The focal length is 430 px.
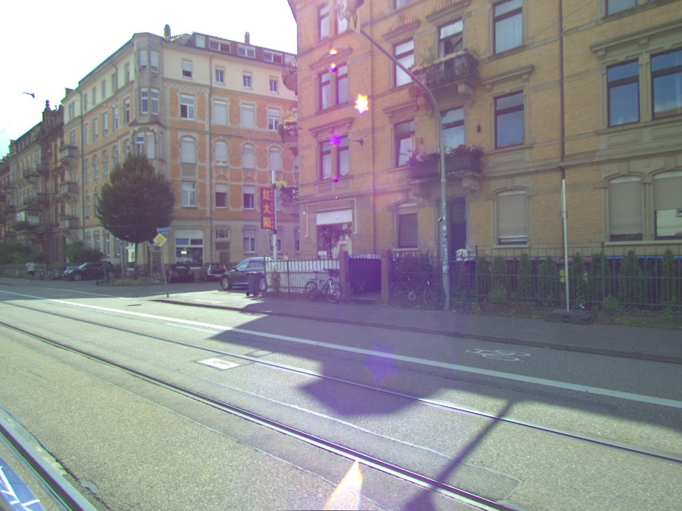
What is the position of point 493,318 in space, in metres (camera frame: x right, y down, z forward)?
(3.50, 1.42, 9.83)

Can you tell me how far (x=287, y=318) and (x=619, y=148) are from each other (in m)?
11.8

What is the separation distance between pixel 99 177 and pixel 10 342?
3942 centimetres

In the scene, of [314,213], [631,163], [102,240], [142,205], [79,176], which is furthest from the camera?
[79,176]

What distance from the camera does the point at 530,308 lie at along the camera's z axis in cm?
994

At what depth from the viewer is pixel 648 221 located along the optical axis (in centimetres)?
1338

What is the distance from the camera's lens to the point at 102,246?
4155cm

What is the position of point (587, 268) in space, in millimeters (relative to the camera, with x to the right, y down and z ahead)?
(5550, 281, 9688)

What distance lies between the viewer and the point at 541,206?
15.5 metres

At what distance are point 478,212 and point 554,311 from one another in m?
8.14

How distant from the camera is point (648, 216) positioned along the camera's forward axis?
13366 mm

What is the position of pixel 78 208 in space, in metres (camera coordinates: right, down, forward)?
(-28.35, -4.89, 45.44)

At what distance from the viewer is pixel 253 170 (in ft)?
131

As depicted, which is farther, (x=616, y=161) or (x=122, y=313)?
(x=616, y=161)

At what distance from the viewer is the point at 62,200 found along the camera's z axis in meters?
48.8

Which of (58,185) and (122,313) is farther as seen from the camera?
(58,185)

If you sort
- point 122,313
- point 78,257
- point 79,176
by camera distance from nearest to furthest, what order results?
point 122,313
point 78,257
point 79,176

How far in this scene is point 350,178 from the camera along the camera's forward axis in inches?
823

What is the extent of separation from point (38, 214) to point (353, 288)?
186 ft

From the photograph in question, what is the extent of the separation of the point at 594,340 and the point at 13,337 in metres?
11.1

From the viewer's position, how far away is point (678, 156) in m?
12.9

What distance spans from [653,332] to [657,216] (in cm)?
750

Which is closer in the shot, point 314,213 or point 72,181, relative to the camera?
point 314,213
